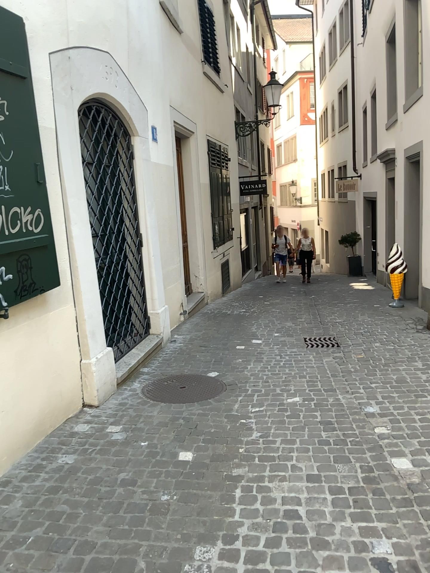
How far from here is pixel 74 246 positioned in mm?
3543

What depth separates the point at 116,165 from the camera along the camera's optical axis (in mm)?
4652

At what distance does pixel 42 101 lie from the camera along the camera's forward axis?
3145 mm

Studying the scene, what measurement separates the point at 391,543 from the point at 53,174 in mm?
2900

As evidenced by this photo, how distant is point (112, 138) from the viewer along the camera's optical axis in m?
4.51

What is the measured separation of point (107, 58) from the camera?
13.4 ft

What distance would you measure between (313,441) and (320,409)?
50 centimetres

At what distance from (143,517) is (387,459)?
138 centimetres

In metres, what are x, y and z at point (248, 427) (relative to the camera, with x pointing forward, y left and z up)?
(3.23, -0.22, -0.96)

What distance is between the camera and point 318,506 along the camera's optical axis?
231cm

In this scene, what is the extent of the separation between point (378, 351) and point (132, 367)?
2.38 m

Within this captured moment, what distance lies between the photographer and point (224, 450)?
9.60 feet

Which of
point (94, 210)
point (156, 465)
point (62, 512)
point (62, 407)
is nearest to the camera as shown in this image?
point (62, 512)

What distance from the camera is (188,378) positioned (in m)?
4.26

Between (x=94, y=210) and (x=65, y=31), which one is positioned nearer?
(x=65, y=31)

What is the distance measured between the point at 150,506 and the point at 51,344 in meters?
1.36

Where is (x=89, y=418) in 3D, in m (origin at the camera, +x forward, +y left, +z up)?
(3.42, 0.90, -0.96)

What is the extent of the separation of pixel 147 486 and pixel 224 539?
0.60 metres

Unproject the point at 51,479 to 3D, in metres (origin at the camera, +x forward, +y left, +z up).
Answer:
(2.64, 0.91, -1.07)

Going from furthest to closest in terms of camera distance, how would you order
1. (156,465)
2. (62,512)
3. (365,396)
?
(365,396)
(156,465)
(62,512)

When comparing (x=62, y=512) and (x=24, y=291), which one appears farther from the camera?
(x=24, y=291)

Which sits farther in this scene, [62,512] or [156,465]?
[156,465]

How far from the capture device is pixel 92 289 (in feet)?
12.1
